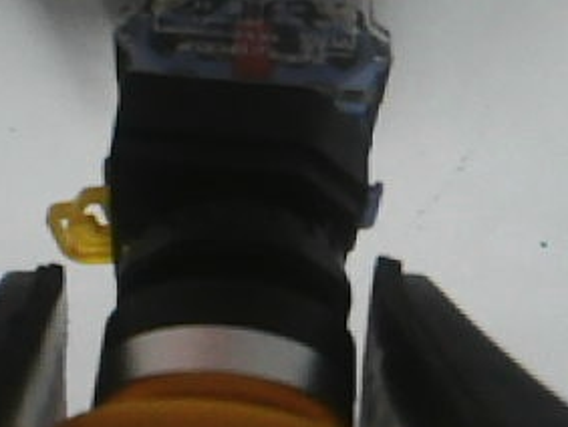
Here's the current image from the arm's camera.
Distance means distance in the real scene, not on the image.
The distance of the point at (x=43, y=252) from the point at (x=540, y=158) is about 4 inches.
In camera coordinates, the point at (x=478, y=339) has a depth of 4 inches.
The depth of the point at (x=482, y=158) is 6 inches.
